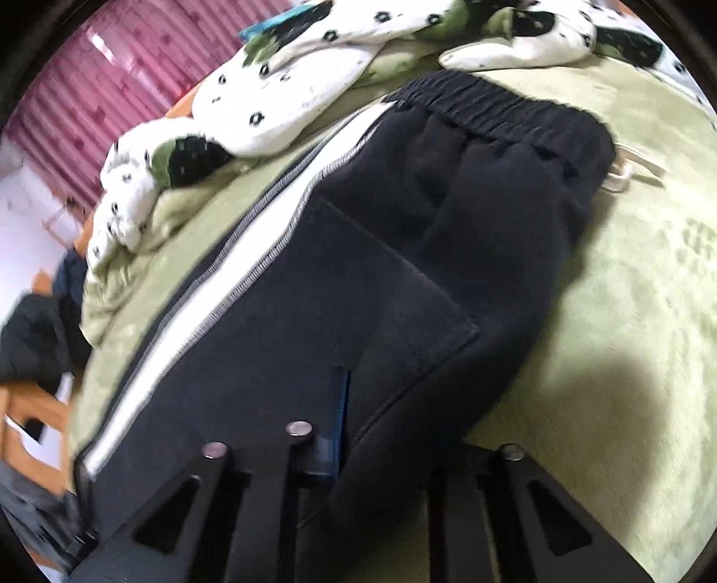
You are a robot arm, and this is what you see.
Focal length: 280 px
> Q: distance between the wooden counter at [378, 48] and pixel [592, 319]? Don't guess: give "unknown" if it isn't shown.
unknown
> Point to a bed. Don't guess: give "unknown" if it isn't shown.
[313, 76]
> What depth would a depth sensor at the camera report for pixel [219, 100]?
About 14.0 inches.
